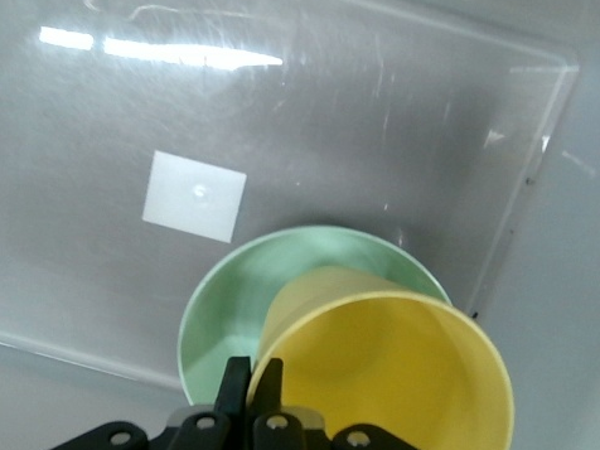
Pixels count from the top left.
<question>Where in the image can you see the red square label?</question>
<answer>Not in frame.</answer>
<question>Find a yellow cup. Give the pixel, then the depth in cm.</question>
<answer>(x=400, y=386), 20.1 centimeters</answer>
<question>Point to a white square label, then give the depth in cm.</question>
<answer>(x=194, y=197), 24.0 centimeters</answer>
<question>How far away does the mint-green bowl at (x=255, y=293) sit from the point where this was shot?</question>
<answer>22.5 centimeters.</answer>
